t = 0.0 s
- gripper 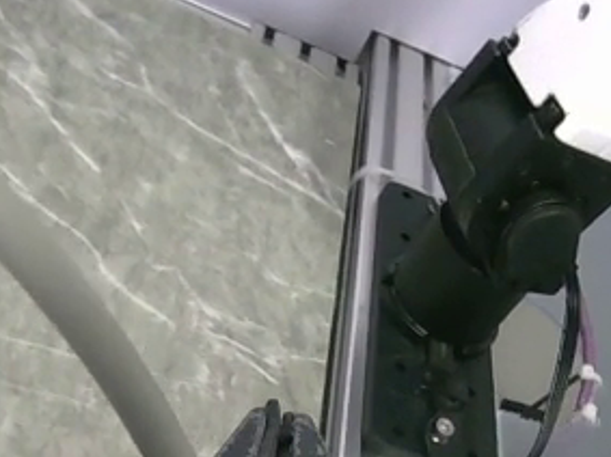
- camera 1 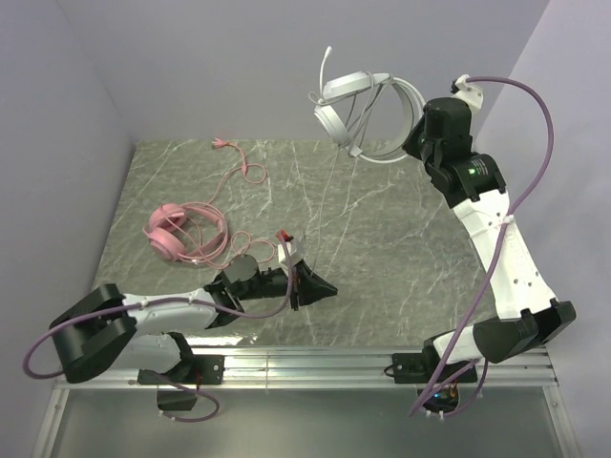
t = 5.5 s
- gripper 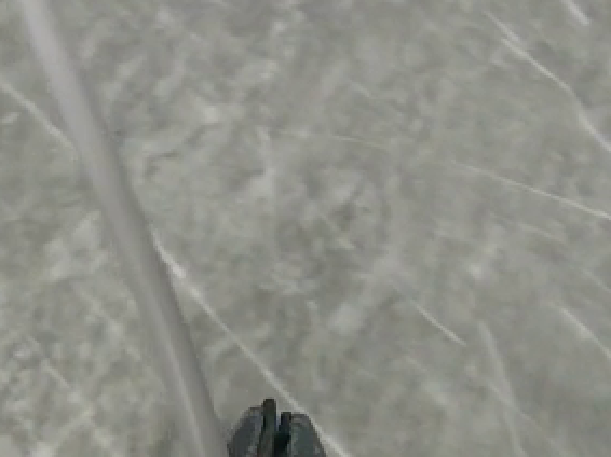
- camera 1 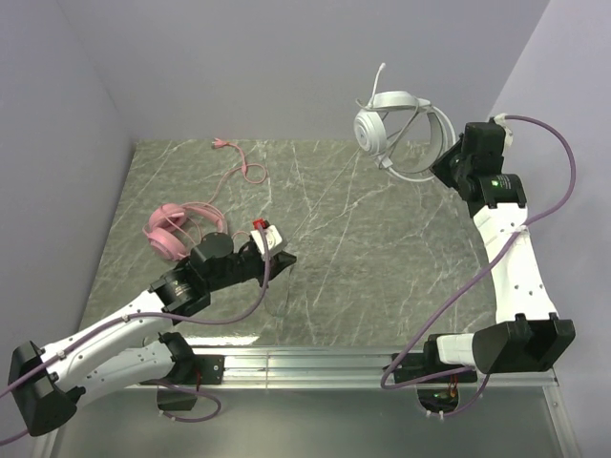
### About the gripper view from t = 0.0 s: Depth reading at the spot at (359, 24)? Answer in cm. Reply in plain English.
It's roughly 68.2 centimetres from the lens.

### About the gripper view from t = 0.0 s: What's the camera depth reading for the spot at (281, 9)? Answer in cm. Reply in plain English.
67.8 centimetres or so.

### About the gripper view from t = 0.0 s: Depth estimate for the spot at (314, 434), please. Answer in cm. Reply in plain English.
Close to 12.7 centimetres.

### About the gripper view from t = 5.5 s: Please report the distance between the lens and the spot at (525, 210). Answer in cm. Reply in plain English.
Maybe 42.8 centimetres.

